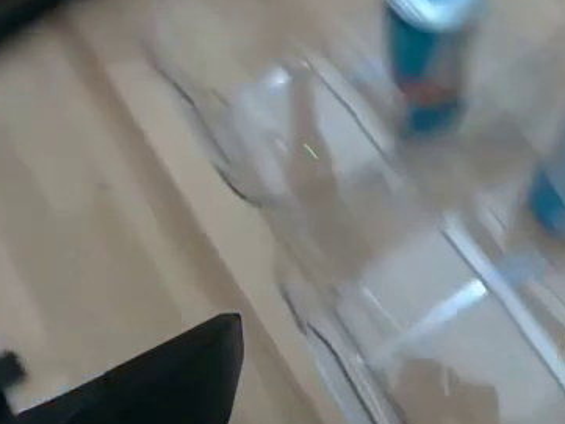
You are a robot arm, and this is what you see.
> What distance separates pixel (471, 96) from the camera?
~37.4 cm
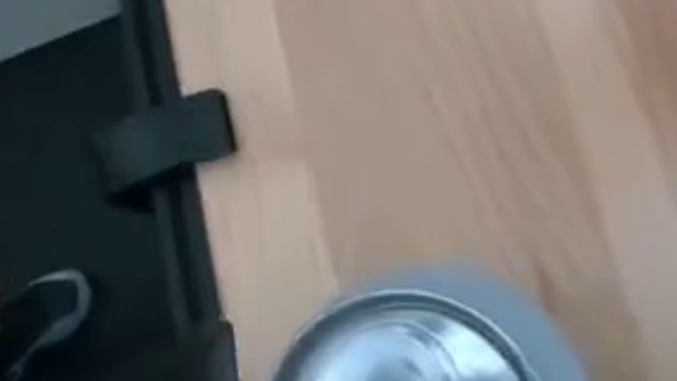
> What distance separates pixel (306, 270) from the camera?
~27.7 cm
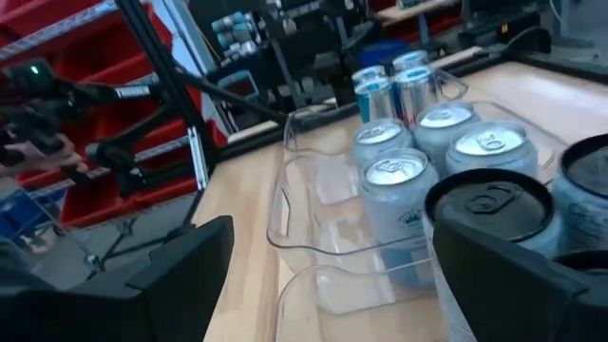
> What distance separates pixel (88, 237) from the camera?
~291.8 cm
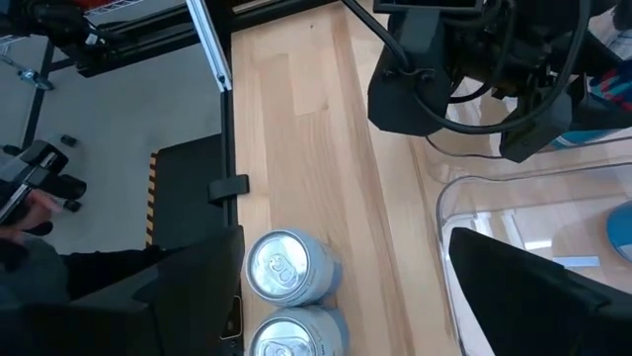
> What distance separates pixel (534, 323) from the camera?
~7.0 cm
